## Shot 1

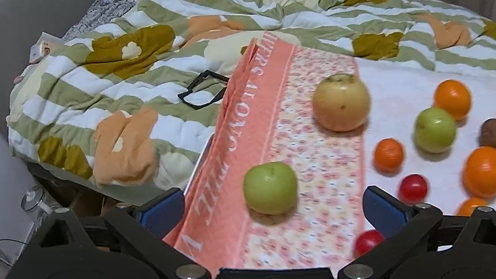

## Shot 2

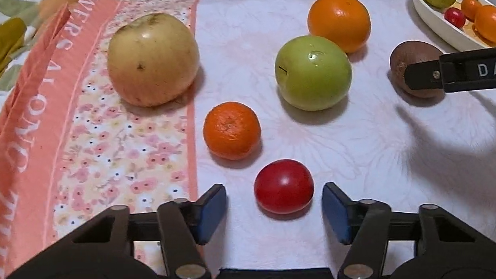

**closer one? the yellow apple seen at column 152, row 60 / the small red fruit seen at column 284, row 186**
small red fruit

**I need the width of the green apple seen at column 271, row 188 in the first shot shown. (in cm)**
5.0

